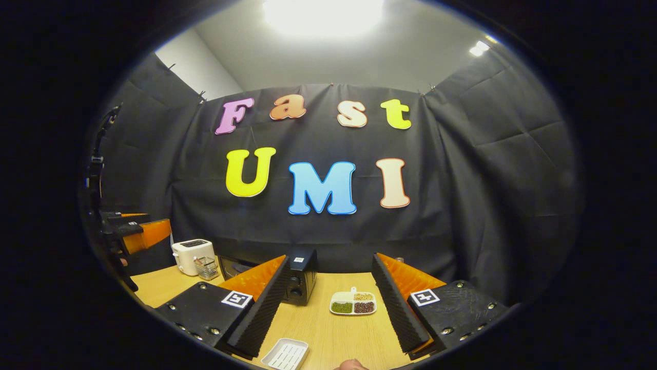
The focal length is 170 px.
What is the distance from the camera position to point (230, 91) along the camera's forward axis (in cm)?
170.1

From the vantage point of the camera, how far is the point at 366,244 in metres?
0.761

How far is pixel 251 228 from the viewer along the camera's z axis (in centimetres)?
82.9

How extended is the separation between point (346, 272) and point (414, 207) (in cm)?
51.7

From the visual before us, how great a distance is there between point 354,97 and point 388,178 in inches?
24.54

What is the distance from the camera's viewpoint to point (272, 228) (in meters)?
0.823

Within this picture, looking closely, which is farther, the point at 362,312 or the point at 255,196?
the point at 255,196

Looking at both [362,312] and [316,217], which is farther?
[316,217]

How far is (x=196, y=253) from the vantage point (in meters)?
0.511

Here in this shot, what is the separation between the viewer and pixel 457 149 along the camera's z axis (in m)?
0.721

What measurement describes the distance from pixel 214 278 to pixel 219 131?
999mm

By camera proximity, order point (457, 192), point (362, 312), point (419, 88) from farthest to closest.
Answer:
point (419, 88)
point (457, 192)
point (362, 312)

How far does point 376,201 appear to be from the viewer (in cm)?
79.4

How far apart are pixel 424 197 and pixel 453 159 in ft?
1.031

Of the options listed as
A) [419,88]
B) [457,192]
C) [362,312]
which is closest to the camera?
[362,312]

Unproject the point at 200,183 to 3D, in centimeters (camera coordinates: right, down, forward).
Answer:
(-85.2, -3.9, 84.5)

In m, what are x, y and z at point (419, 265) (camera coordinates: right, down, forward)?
(0.477, 0.468, 0.702)

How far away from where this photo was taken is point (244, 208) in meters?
0.846

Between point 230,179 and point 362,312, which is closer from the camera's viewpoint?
point 362,312

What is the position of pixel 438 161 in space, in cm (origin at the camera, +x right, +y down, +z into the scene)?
(63.2, -18.2, 81.3)

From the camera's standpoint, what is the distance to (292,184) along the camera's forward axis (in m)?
0.854

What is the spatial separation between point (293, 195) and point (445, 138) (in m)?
0.970

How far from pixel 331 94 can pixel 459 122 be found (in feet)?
2.687
